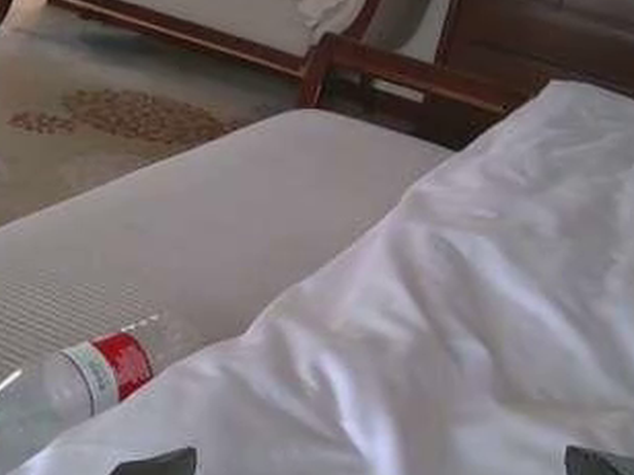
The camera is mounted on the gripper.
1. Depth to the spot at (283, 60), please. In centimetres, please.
311 cm.
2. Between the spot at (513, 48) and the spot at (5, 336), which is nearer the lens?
The spot at (5, 336).
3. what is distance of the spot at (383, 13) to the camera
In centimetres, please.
300 cm.
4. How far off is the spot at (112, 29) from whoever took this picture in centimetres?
392 cm.
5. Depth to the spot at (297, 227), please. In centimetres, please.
110 cm.
